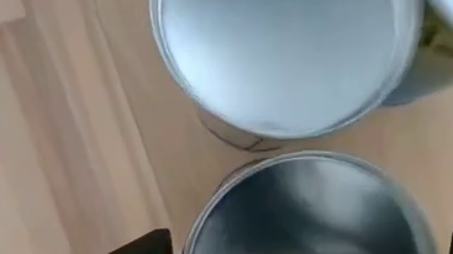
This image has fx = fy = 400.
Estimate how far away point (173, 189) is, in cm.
23.5
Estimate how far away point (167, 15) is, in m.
0.10
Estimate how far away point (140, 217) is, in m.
0.23
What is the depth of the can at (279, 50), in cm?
10.2
